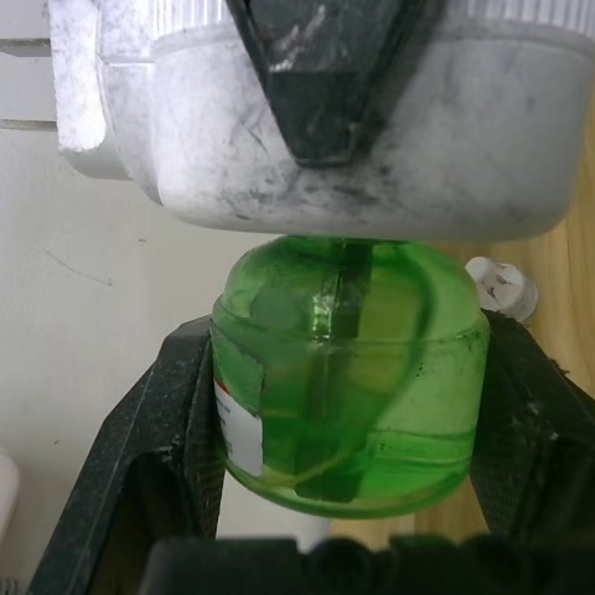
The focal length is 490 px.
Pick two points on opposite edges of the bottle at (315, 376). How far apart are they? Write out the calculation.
Actual size ≈ 3.9 cm
Edge pixels: (215, 373), (481, 383)
Size in the image = √((481 - 215)² + (383 - 373)²) = 266 px
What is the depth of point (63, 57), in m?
0.06
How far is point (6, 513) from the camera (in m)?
0.15
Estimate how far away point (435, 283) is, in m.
0.07
